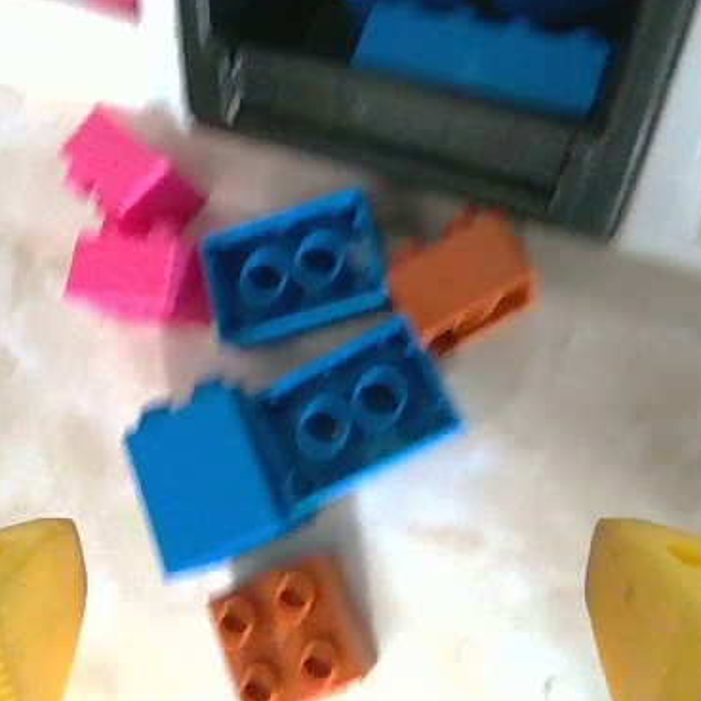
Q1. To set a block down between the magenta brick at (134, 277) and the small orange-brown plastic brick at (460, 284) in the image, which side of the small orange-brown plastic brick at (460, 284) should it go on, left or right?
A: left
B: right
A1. A: left

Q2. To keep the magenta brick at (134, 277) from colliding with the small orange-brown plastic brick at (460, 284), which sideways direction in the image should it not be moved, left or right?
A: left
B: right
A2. B: right

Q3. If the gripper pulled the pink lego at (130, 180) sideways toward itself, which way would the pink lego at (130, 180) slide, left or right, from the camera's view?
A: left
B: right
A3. B: right

